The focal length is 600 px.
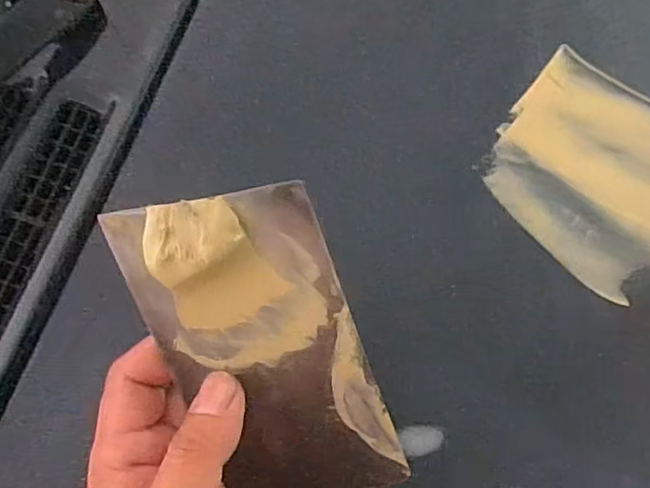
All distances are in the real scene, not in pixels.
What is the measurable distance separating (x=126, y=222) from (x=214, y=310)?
0.045 m

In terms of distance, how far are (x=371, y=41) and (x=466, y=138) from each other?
0.084 m

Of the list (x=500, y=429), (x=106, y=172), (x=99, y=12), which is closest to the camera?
(x=500, y=429)

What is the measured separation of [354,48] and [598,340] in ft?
0.693

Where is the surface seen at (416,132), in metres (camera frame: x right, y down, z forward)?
(0.051, -0.062, 0.336)

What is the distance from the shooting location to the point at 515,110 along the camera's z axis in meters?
0.338

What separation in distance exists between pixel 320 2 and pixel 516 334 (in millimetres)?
232

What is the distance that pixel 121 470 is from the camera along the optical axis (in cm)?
21.8

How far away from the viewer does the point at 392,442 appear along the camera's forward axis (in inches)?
9.34

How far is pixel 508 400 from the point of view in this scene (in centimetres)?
28.4

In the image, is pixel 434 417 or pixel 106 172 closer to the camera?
pixel 434 417

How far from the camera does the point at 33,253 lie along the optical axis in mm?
344

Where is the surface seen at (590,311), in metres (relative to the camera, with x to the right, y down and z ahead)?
(0.133, 0.034, 0.294)

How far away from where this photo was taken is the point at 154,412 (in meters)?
0.235

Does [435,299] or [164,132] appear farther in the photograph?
[164,132]

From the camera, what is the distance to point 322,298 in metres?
0.226

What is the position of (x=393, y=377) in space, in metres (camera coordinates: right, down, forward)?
(0.033, 0.065, 0.287)

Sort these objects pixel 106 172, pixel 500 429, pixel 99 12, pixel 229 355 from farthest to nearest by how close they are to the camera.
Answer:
pixel 99 12
pixel 106 172
pixel 500 429
pixel 229 355

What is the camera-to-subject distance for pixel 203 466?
209mm

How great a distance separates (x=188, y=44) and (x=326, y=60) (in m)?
0.091

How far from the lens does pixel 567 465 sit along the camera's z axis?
271mm

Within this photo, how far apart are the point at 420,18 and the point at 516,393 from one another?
0.228 meters

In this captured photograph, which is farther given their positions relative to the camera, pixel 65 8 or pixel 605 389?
pixel 65 8
